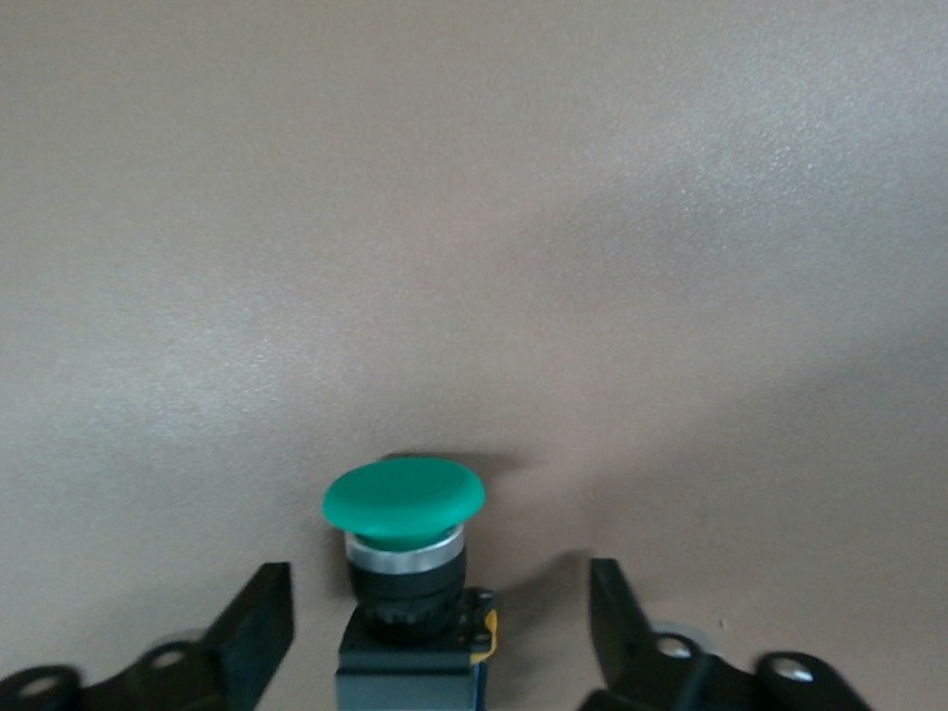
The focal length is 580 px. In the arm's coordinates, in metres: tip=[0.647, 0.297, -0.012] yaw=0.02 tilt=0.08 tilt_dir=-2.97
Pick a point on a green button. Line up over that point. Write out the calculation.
Green button: pixel (400, 504)
Where the gripper would land: (442, 578)
Offset right in the picture ≈ -0.005 m
Offset up in the picture ≈ 0.032 m
Picture right, in the arm's axes = (cos(yaw), sin(yaw)) = (cos(0.02), sin(0.02)) = (1.000, 0.020)
Picture up, in the arm's axes = (-sin(yaw), cos(yaw)) = (-0.020, 1.000)
Move = offset right × picture right + offset up × picture up = -0.005 × (1.000, 0.020) + 0.032 × (-0.020, 1.000) = (-0.006, 0.032) m
Goal = tip + move = (0.647, 0.297) + (-0.006, 0.032) = (0.641, 0.329) m
Distance to move = √((-0.006)² + 0.032²) = 0.033 m
Lined up already (within 0.02 m)? 0.033 ≥ 0.02, so no
